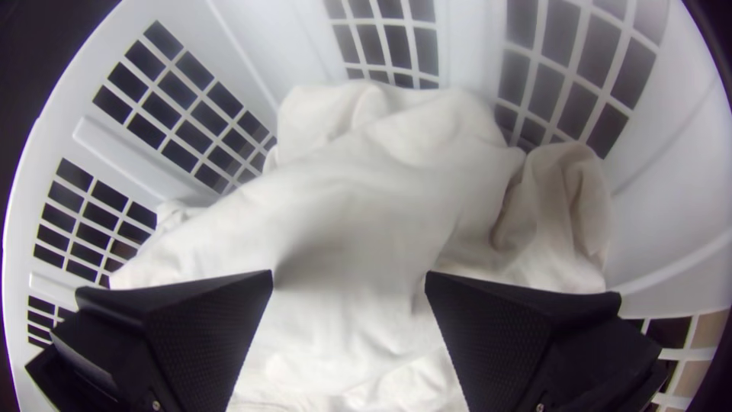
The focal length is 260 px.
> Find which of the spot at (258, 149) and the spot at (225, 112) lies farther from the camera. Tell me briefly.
Probably the spot at (258, 149).
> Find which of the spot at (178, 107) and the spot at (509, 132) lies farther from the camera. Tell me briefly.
Probably the spot at (178, 107).
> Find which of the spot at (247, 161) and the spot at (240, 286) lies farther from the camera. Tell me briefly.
Probably the spot at (247, 161).
